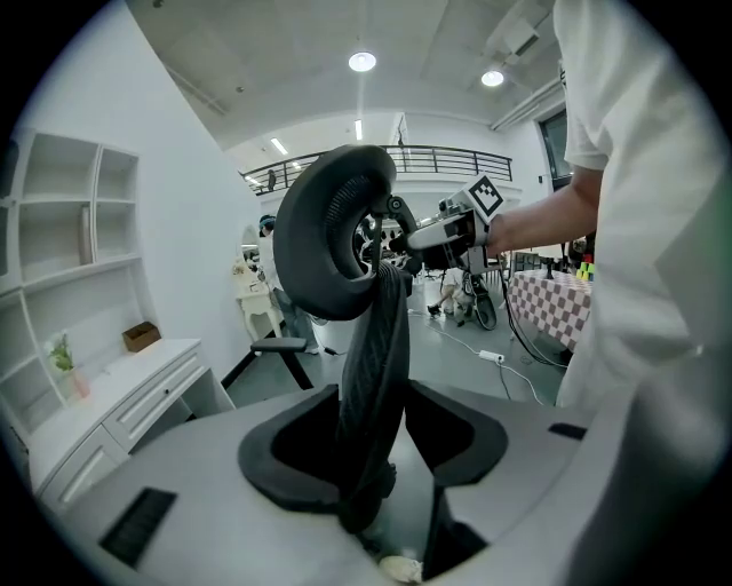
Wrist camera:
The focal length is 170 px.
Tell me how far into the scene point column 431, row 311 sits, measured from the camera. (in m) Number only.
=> 2.56
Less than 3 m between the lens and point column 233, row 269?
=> Yes.
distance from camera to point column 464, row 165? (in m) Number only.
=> 3.67
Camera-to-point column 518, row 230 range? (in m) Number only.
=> 0.23
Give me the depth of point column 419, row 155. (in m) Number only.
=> 3.74
